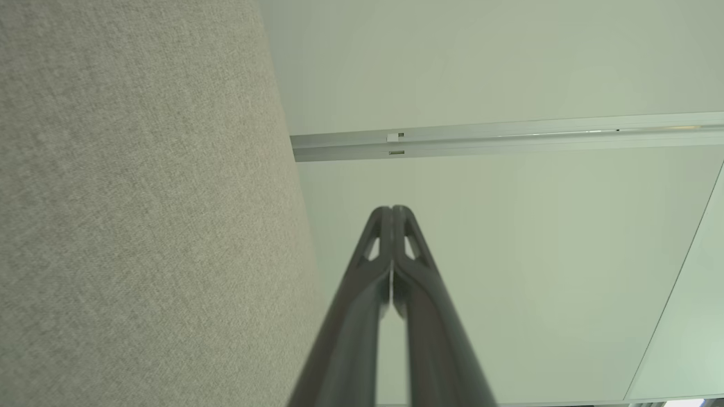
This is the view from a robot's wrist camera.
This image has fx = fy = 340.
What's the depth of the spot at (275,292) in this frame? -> approximately 32.9 centimeters
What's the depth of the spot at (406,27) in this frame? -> approximately 61.4 centimeters
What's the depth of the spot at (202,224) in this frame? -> approximately 22.4 centimeters
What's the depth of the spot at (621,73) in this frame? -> approximately 59.9 centimeters
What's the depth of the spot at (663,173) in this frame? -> approximately 68.7 centimeters
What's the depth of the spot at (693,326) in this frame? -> approximately 88.2 centimeters
